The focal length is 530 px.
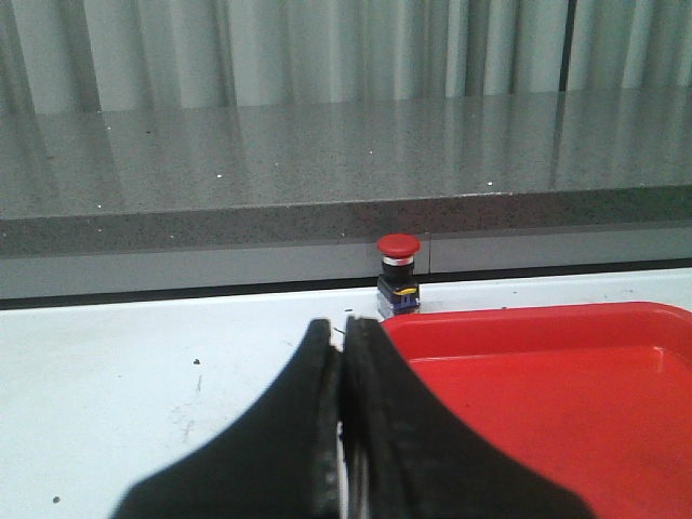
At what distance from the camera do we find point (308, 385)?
0.089m

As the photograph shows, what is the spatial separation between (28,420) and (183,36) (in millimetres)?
864

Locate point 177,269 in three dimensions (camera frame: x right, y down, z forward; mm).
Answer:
(-173, 35, 545)

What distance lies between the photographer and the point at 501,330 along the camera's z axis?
42.8 centimetres

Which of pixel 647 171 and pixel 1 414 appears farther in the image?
pixel 647 171

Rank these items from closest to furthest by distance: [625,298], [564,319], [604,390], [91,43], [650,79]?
[604,390] < [564,319] < [625,298] < [91,43] < [650,79]

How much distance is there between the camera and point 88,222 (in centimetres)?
51.4

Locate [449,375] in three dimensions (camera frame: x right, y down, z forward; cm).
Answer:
(7.9, 10.9, 41.3)

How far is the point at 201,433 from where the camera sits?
368mm

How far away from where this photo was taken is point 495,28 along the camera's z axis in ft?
3.568

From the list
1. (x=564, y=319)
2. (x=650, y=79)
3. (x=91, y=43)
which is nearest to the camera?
(x=564, y=319)

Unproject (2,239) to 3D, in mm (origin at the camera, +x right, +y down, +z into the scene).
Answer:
(-333, 4, 518)

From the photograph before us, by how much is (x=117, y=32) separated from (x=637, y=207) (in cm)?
97.8

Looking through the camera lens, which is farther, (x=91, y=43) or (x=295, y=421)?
(x=91, y=43)

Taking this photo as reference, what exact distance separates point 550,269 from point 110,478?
0.447m

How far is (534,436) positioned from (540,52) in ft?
3.116

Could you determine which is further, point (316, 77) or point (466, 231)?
point (316, 77)

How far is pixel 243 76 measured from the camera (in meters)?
1.098

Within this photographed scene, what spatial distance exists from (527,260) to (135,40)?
2.989ft

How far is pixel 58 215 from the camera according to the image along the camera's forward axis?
1.681 feet

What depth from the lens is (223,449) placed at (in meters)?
0.069

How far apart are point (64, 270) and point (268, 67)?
0.691 meters

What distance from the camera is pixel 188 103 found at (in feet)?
3.654
